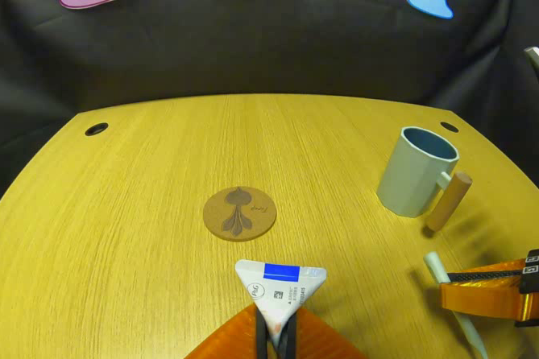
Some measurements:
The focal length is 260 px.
Between the coaster located at column 239, row 212 and the toothbrush located at column 472, row 335, the distance is twenty-eight centimetres.
Between the toothpaste located at column 279, row 285 and the cup located at column 422, row 160, the distance is twenty centimetres.
The range from the camera to the cup located at column 422, row 160 is twenty-three centimetres.
